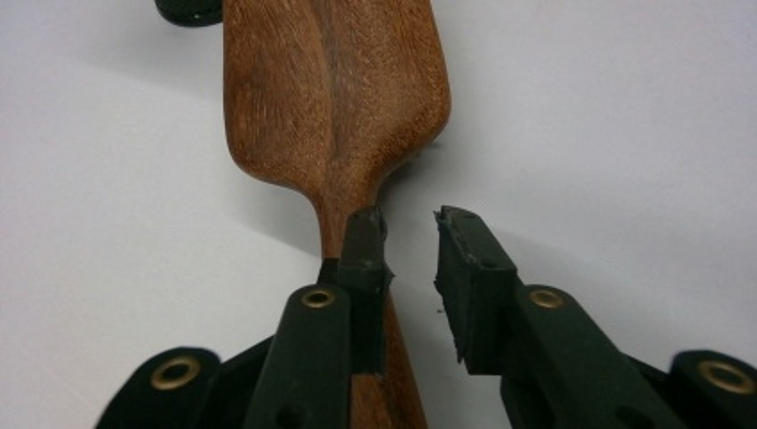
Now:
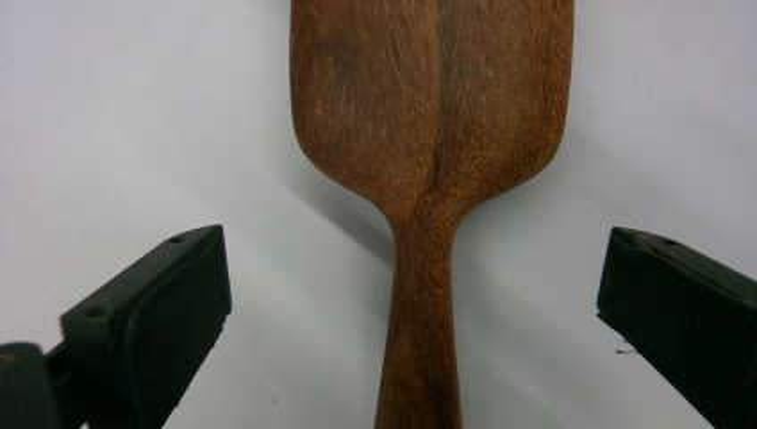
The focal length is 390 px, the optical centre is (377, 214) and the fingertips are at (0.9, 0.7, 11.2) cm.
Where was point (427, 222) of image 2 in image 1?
[338, 185]
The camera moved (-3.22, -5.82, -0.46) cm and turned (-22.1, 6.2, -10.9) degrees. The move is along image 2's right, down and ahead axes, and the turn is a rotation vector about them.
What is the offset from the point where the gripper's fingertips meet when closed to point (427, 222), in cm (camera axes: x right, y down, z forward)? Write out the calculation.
In image 1: (338, 185)
Lens distortion: small
Without the rotation = (338, 185) rotated by (22.1, -6.2, 10.9) degrees = (310, 7)
Parallax in y = 7 - 222 = -215 px
Pixels from centre = 7 - 214 = -207 px
Depth = (focal length · move down - pixels from centre · move ahead) / parallax = (390 · (-5.82) - (-207) · (-0.46)) / (-215) = (-2269.8 - 95.22) / (-215) = -2365.02 / (-215) = 11.0 cm
Right of the camera = (x - centre x) · depth / focal length = (427 - 377) · 11.0 / 390 = 1.4 cm
Down from the camera = (y - centre y) · depth / focal length = (222 - 214) · 11.0 / 390 = 0.2 cm
Offset = (right, down, depth) - fingertips = (1.4, 0.2, 11.0) - (0.9, 0.7, 11.2) = (0.5, -0.5, -0.2) cm
Would the fingertips close on that exact spot? yes
